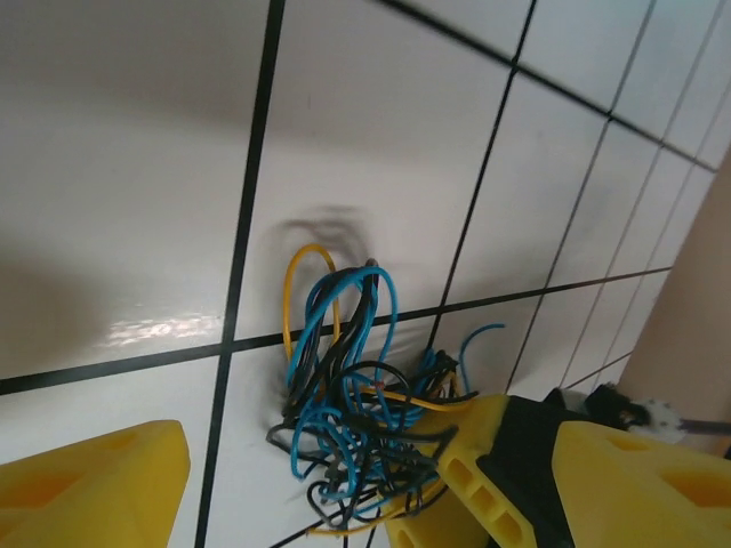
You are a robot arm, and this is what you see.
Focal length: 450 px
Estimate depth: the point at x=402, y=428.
16.9 centimeters.
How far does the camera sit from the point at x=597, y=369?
42.4 centimeters.
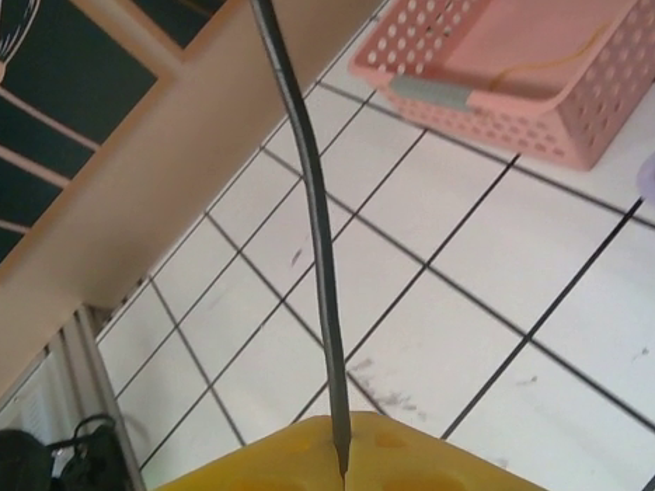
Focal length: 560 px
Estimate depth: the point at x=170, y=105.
66.2 centimeters.
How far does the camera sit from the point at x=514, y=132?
38.4 centimeters.
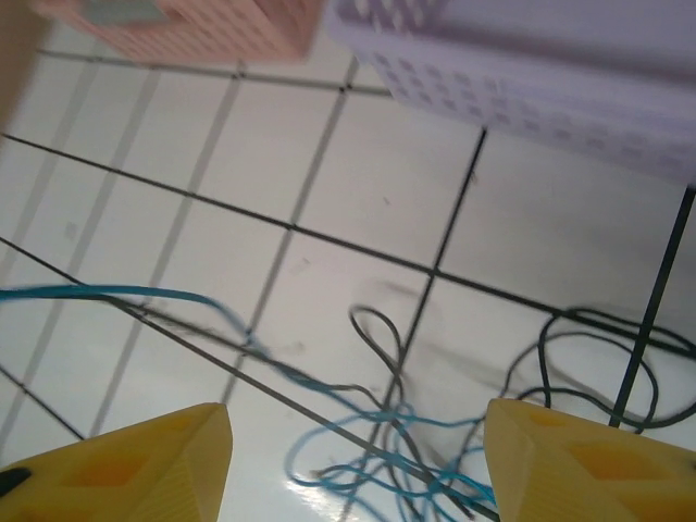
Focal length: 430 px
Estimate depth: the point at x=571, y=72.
14.4 centimeters.
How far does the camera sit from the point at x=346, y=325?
24.9 centimeters.
